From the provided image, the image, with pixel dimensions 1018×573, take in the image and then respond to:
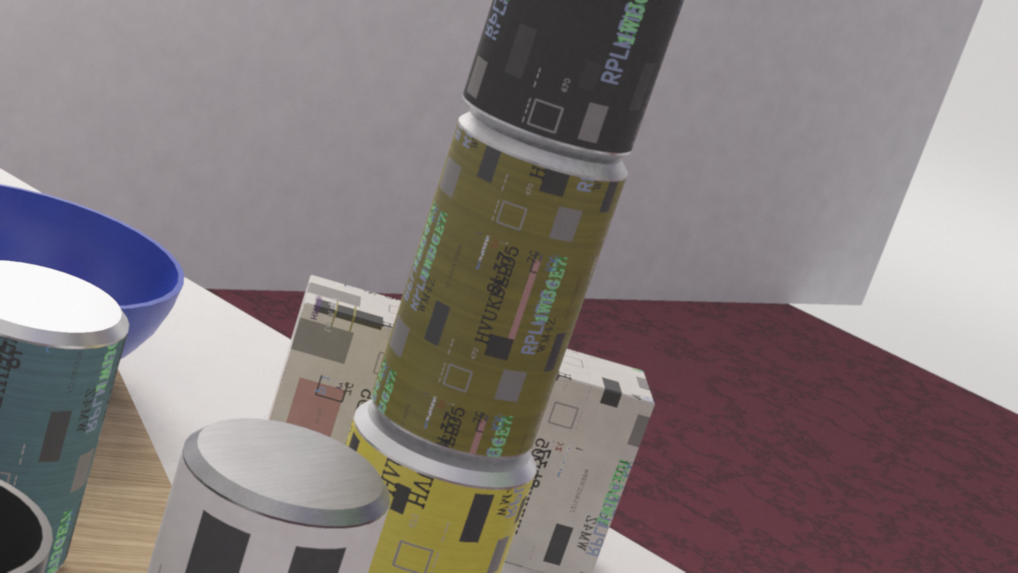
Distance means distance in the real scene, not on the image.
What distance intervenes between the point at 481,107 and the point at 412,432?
12.4cm

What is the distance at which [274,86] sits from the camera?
3.700 metres

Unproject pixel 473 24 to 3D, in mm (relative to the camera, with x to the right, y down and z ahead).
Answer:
(-82, -612, 4005)

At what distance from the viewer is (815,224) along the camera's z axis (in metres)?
5.288

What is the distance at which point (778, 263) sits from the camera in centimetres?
524.6

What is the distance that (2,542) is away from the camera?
1.832 ft

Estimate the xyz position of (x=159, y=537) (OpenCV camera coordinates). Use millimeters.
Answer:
(-120, 86, 590)

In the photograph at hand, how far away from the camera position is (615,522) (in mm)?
3299

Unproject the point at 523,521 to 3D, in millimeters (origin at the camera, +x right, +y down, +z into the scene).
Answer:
(7, 113, 826)

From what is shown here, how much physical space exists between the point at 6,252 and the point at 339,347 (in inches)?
9.27

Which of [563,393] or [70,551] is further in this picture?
[563,393]

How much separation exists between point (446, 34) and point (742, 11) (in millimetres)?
1034

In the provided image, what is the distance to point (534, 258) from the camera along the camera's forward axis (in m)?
0.617

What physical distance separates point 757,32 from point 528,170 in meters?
4.207

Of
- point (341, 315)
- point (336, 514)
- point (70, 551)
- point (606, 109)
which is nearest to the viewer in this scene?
point (336, 514)

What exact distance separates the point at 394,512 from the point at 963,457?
3.993 m

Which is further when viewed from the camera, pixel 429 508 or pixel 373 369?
pixel 373 369

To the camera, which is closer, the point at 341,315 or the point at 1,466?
the point at 1,466

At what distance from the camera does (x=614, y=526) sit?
10.760 feet

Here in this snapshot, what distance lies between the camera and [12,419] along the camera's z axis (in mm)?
633

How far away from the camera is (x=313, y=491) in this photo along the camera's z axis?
0.576m

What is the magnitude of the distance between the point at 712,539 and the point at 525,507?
2.610 meters

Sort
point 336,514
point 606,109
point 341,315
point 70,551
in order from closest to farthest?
point 336,514 < point 606,109 < point 70,551 < point 341,315
